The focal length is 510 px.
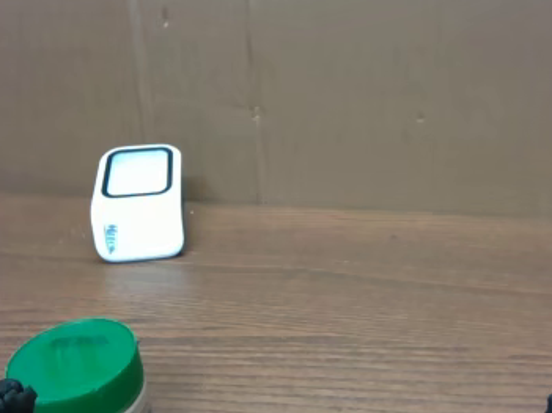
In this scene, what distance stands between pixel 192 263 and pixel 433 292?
9.46 inches

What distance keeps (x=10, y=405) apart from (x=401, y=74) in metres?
0.538

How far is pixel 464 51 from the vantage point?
53.6cm

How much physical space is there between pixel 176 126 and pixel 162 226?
0.176 m

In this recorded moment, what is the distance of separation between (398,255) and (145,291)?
0.831ft

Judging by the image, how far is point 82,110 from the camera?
26.57 inches

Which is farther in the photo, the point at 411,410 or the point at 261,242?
the point at 261,242

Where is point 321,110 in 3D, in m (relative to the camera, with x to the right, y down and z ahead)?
(0.054, -0.112, 0.598)

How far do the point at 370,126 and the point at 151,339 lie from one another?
34.1 centimetres

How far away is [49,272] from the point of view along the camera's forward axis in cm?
52.5

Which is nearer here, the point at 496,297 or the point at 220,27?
the point at 496,297

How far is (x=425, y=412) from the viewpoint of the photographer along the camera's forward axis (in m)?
0.327

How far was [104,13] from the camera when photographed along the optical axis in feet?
2.024

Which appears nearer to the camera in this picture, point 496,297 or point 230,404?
point 230,404

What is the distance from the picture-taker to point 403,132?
58.5cm

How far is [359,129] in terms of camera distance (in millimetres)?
596

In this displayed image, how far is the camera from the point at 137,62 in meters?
0.630

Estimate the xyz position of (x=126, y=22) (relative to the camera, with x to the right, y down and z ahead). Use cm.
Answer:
(-17.5, -21.6, 61.5)

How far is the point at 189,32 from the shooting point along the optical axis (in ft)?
1.971

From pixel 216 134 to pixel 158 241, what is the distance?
176 millimetres

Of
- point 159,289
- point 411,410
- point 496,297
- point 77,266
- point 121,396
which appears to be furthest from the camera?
point 77,266

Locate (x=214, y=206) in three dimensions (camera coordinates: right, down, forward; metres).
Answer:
(-0.078, 0.000, 0.662)

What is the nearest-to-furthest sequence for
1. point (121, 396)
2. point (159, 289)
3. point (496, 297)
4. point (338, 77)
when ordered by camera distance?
point (121, 396) < point (496, 297) < point (159, 289) < point (338, 77)
